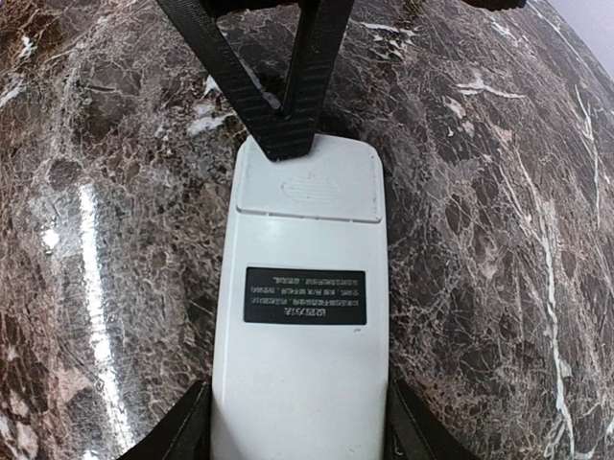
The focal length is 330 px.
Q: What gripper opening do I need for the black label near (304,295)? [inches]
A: 0.7 inches
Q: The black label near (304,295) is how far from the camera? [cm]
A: 9.7 centimetres
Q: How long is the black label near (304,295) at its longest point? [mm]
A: 37 millimetres
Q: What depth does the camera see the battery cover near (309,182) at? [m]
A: 0.111 metres
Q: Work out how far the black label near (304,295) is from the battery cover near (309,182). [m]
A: 0.038 metres
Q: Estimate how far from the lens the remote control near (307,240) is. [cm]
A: 10.4 centimetres
